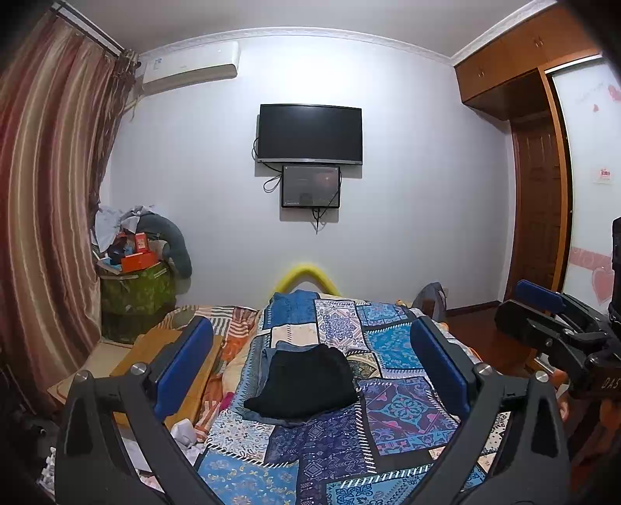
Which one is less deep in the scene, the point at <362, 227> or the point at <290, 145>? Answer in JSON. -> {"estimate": "point at <290, 145>"}
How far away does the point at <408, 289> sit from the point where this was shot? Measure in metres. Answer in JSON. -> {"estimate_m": 1.84}
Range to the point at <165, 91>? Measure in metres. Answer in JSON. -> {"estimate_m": 1.35}
